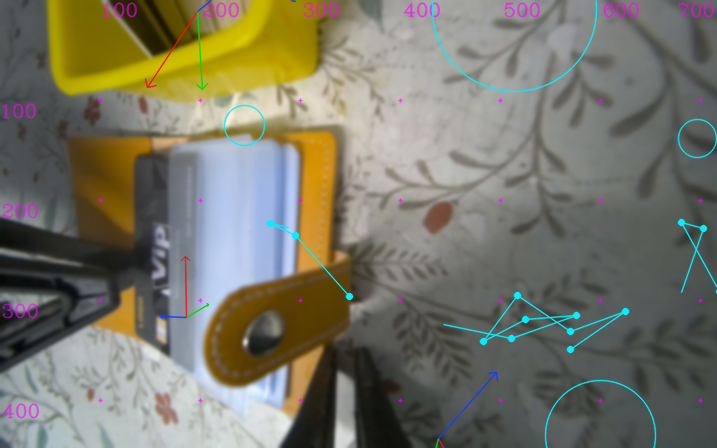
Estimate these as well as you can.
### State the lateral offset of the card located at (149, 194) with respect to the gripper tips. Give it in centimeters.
Left 8.9 centimeters

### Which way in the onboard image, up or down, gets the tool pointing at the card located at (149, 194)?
Up

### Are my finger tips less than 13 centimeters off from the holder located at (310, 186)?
Yes

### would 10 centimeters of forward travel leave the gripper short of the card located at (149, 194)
No

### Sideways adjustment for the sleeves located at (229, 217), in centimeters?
Left 4.4 centimeters

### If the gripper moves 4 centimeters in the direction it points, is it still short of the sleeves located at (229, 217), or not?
No

